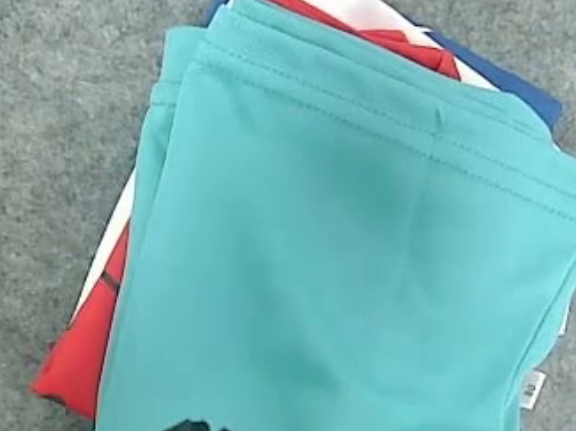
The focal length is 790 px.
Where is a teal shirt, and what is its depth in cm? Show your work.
Position in the image: (364, 271)
Opposite edges: (131, 224), (546, 353)
Apparent size = √((546 − 131)² + (353 − 224)²) = 435 px
Real size ≈ 14.4 cm
Depth = focal length × real size / apparent size = 790 × 14.4 / 435 = 26.2 cm
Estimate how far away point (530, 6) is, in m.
0.352
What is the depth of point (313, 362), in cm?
26.4
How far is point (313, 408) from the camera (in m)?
0.267
